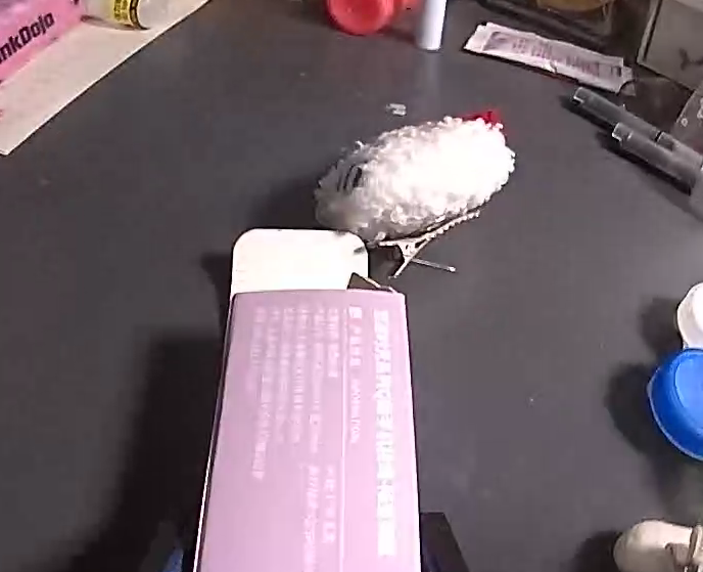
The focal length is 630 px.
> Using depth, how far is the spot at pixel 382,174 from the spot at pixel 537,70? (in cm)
16.6 cm
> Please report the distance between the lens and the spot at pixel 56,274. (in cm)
17.1 cm
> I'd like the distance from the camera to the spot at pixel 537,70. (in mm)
281 mm
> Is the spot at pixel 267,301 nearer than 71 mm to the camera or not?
no
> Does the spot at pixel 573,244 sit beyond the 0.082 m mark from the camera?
yes
